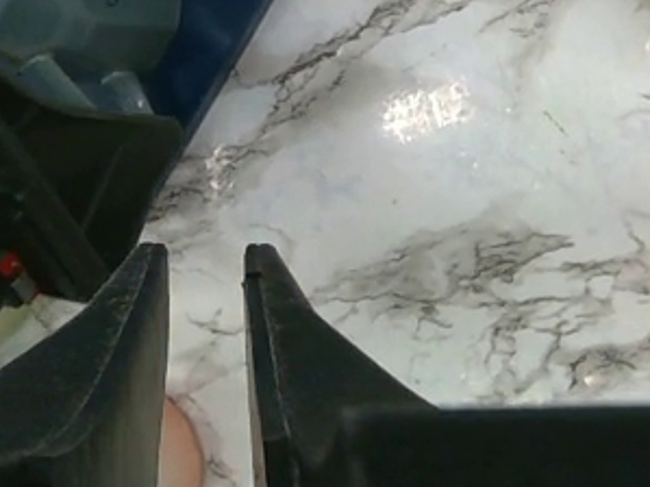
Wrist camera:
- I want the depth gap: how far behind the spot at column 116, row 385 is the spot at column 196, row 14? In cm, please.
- Approximately 32.0 cm.
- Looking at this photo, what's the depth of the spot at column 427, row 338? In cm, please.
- Approximately 38.8 cm.
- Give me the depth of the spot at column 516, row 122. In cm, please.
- Approximately 36.2 cm.
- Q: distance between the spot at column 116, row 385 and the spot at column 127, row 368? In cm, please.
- Approximately 0.6 cm.
